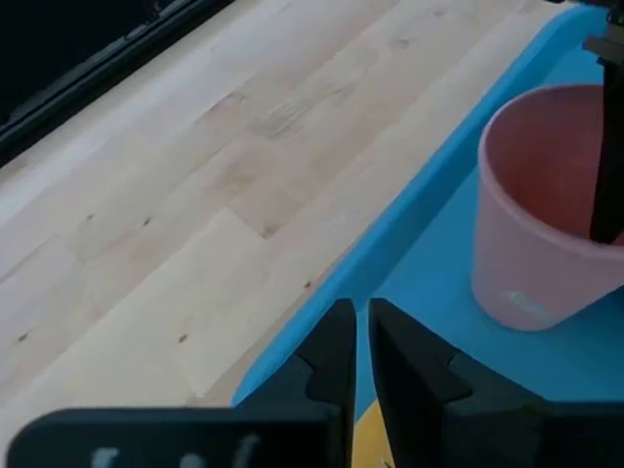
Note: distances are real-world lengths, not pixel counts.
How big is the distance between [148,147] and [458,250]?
0.271 metres

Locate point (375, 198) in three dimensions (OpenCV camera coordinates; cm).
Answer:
(4.5, -2.6, 30.2)

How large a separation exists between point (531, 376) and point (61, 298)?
31.2 centimetres

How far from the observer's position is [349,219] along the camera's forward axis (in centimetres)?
29.7

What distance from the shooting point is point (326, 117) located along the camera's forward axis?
1.146 ft

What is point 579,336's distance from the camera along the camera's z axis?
0.228 meters

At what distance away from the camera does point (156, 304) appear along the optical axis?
0.289m

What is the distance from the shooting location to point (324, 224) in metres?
0.298

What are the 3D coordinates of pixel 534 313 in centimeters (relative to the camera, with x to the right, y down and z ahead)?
(10.7, 3.9, 20.0)

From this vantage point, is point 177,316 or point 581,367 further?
point 177,316

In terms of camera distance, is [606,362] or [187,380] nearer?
[606,362]

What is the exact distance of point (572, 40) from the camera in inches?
13.20

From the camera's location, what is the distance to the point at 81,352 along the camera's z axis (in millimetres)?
280

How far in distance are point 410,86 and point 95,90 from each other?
0.300m

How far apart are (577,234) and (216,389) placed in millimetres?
214

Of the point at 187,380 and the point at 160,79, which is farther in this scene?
the point at 160,79

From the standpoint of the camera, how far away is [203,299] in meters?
0.285
